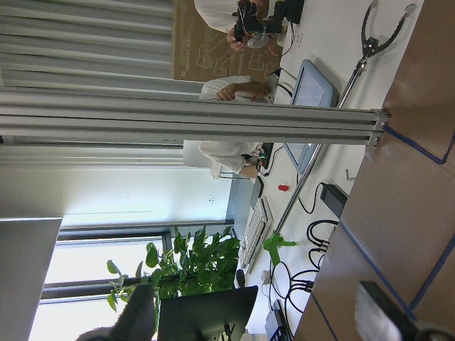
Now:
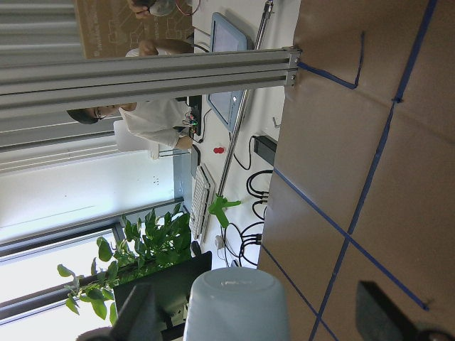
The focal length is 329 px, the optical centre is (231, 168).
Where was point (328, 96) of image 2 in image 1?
[411, 165]
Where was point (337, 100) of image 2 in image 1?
[420, 171]
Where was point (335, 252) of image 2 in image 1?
hidden
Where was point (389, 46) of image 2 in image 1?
out of view
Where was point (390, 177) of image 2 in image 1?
out of view
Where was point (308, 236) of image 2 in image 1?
hidden
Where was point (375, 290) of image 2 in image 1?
on the gripper
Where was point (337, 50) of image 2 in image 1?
[429, 123]
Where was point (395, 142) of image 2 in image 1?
out of view
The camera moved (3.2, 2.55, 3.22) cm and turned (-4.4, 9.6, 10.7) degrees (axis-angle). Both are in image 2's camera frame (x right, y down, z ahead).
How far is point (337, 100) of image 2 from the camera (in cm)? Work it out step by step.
Match in image 1: (420, 171)
Lens distortion: small
Corrected for the turn = (420, 171) rotated by (4.4, -9.6, -10.7) degrees = (349, 119)
Disparity in y = 119 - 100 = 19 px
Pixels from centre = 119 - 168 = -49 px
Depth = (focal length * move down - pixels from centre * move ahead) / disparity = (329 * 2.55 - (-49) * 3.22) / 19 = (838.95 - (-157.78)) / 19 = 996.73 / 19 = 52.5 cm
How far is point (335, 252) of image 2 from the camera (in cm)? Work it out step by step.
Match in image 1: hidden, so can't triangulate
Depth by eye ~ 62.0 cm
